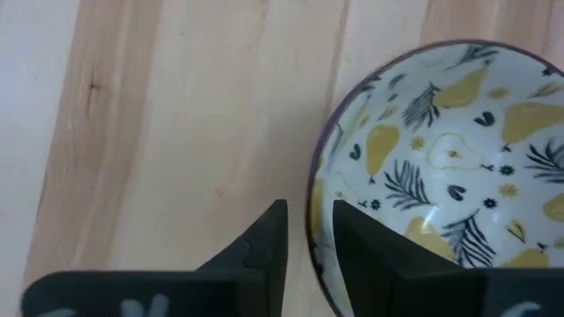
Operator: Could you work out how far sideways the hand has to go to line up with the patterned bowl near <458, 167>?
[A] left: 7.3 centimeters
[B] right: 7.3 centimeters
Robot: [B]
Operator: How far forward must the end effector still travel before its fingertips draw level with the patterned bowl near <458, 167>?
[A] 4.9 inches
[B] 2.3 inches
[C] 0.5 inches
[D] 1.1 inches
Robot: [D]
